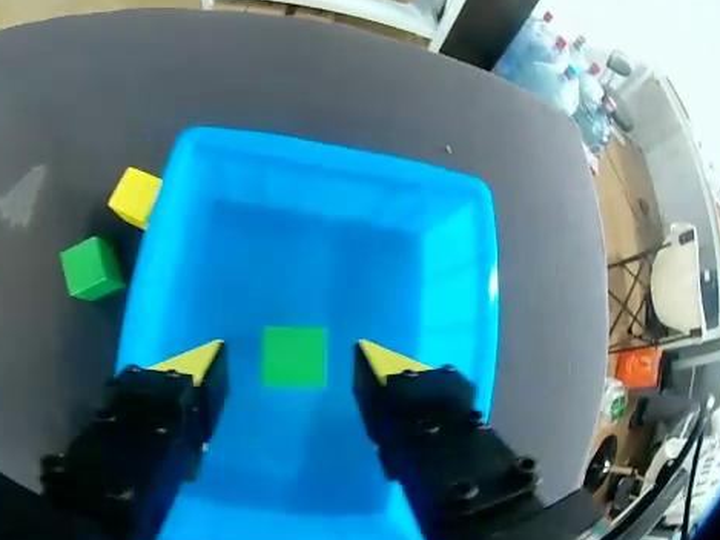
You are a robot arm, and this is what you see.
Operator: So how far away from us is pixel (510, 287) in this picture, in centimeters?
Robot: 24 cm.
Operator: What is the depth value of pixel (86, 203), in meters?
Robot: 0.17 m.
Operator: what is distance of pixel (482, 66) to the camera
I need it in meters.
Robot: 1.31 m.
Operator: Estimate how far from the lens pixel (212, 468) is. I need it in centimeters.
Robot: 16 cm.
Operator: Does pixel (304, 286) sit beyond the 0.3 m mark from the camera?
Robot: No.
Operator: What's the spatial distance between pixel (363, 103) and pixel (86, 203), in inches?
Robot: 9 in.
